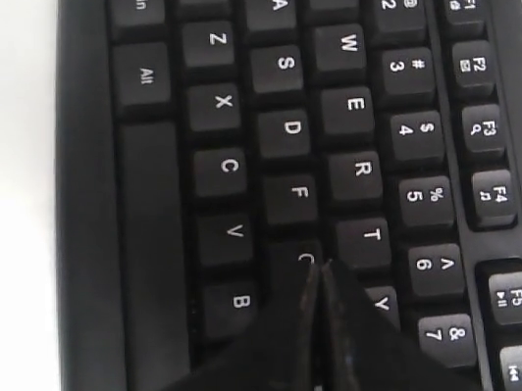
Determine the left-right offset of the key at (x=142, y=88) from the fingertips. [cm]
4.9 cm left

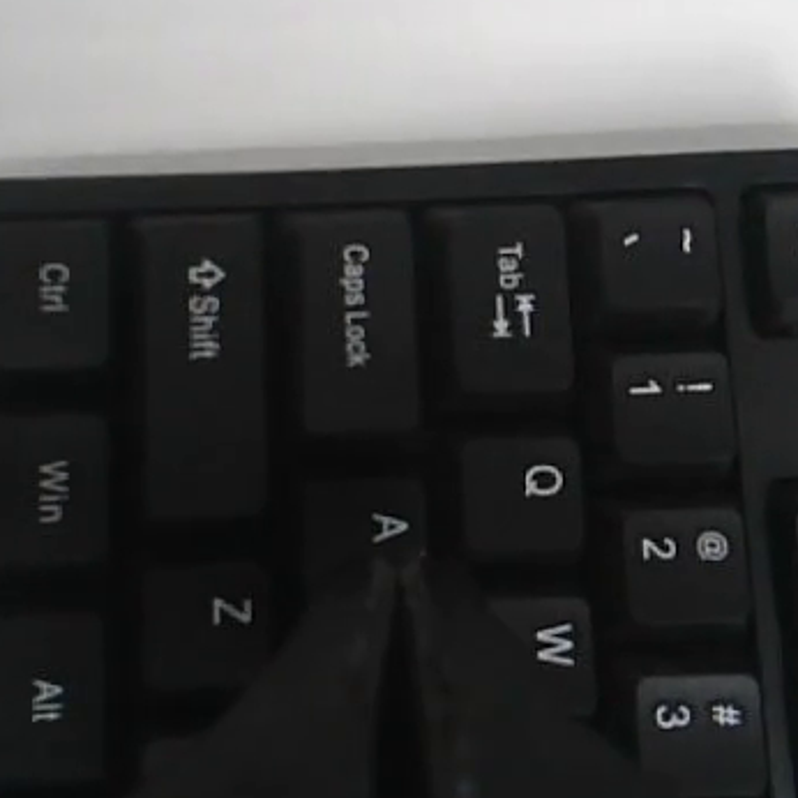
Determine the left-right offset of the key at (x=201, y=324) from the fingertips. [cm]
2.3 cm left

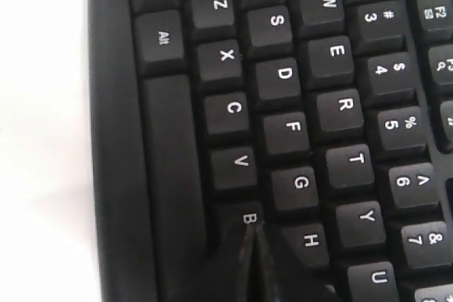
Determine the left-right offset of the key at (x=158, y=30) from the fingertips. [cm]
3.3 cm left

